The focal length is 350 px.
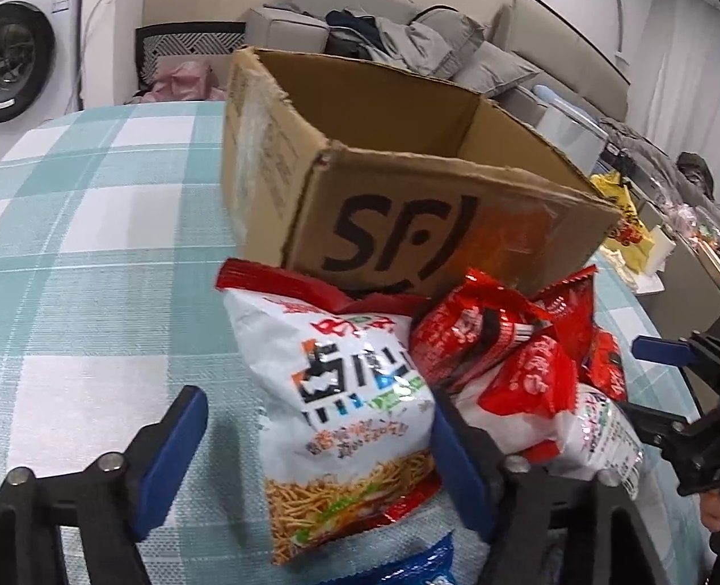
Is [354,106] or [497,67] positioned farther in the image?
[497,67]

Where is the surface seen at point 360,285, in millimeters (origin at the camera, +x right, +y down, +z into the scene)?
(0, -3, 136)

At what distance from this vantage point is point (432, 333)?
155 mm

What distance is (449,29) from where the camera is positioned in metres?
1.182

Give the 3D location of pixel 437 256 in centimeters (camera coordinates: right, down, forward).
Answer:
(3.1, -1.5, 13.7)

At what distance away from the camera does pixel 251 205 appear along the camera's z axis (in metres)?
0.156

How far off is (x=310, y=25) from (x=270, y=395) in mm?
1208

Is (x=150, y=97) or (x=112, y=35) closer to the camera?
(x=112, y=35)

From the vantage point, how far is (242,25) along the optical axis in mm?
1251

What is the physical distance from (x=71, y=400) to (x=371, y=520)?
0.144m

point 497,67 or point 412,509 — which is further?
point 497,67

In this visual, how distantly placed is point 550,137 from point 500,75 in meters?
1.013

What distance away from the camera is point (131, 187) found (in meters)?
0.224

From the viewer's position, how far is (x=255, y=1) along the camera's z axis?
1163mm

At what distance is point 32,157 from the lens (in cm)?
21.5

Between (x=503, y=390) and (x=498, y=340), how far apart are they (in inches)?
0.99

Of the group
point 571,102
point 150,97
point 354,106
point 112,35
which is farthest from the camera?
point 571,102

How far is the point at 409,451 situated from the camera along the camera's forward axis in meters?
0.108

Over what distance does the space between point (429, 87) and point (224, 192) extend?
18.4 centimetres

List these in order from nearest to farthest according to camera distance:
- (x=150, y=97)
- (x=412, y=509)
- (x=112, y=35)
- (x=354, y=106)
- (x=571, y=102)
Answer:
1. (x=412, y=509)
2. (x=354, y=106)
3. (x=112, y=35)
4. (x=150, y=97)
5. (x=571, y=102)

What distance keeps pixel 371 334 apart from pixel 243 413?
0.248ft

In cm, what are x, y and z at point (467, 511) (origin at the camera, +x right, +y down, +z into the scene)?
(3.0, 5.6, 7.5)

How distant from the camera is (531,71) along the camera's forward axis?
1.275 meters
